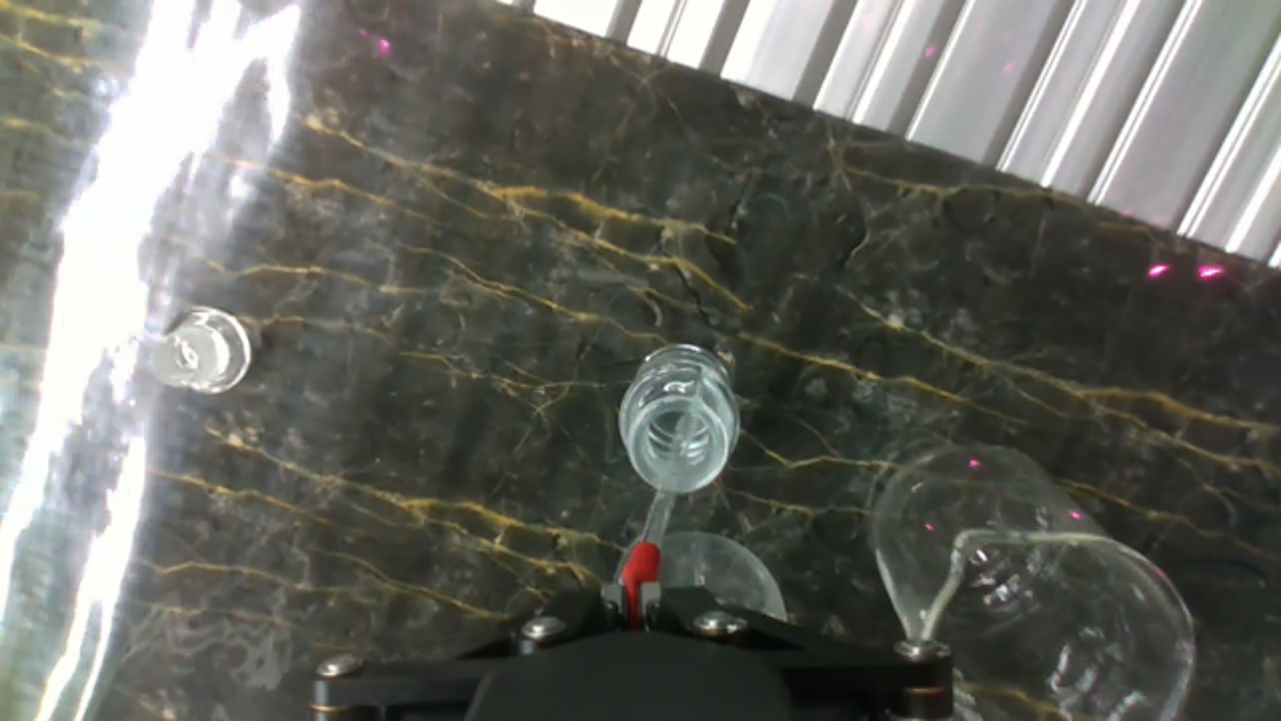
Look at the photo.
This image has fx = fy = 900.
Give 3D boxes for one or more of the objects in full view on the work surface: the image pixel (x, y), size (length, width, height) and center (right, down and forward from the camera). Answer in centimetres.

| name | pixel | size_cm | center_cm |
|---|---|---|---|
| clear glass bottle | [679, 413] | [4.2, 3.9, 7.6] | [1.7, 1.7, 34.7] |

